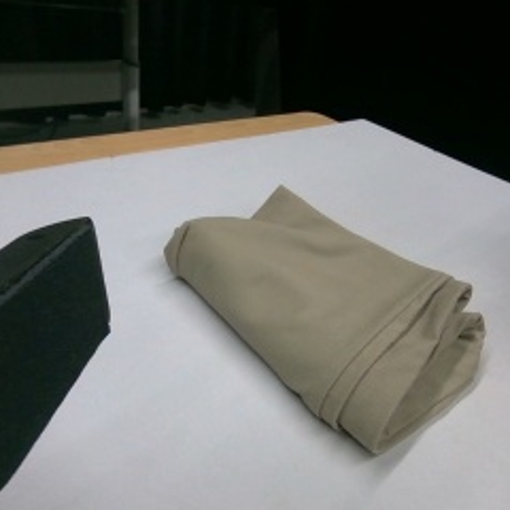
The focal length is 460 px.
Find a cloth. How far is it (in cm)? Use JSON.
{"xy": [332, 309], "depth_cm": 25.3}
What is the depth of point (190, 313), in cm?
27.5
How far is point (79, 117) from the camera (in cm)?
254.2
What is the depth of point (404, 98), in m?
1.037
